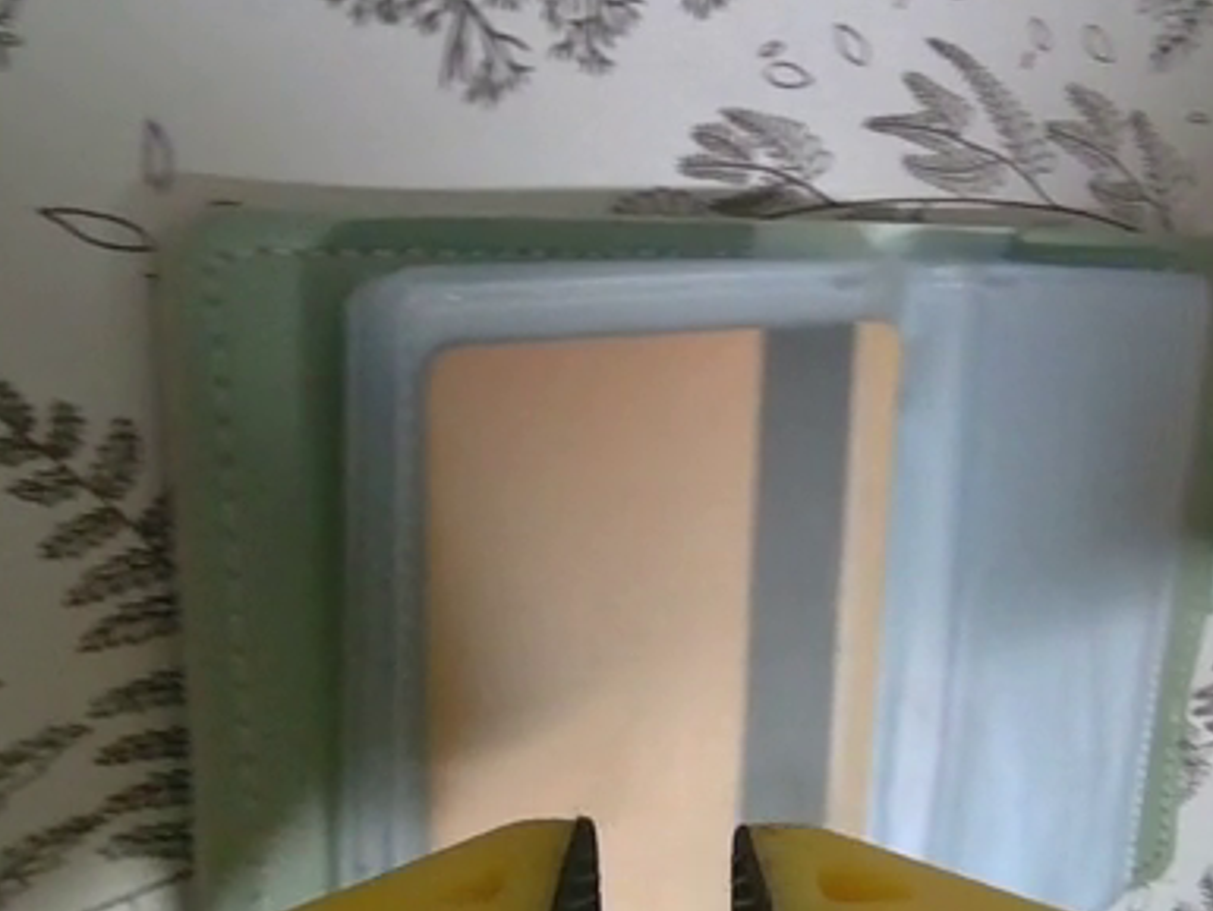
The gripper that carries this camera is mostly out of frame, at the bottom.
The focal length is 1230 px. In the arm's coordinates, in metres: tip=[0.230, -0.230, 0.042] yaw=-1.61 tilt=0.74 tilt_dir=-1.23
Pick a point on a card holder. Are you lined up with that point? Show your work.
Card holder: pixel (259, 619)
Going straight down, the gripper lands at: (505, 773)
Error right in the picture ≈ -0.019 m
Error up in the picture ≈ 0.017 m
Picture right, in the arm's axes = (cos(yaw), sin(yaw)) = (cos(-1.61), sin(-1.61)) = (-0.039, -0.999)
Picture up, in the arm's axes = (-sin(yaw), cos(yaw)) = (0.999, -0.039)
Move = error right × picture right + error up × picture up = -0.019 × (-0.039, -0.999) + 0.017 × (0.999, -0.039) = (0.018, 0.018) m
Target = tip + move = (0.230, -0.230) + (0.018, 0.018) = (0.248, -0.212) m
Length of the move = √(0.018² + 0.018²) = 0.025 m
Lined up (within 0.02 m)? 0.025 ≥ 0.02, so no
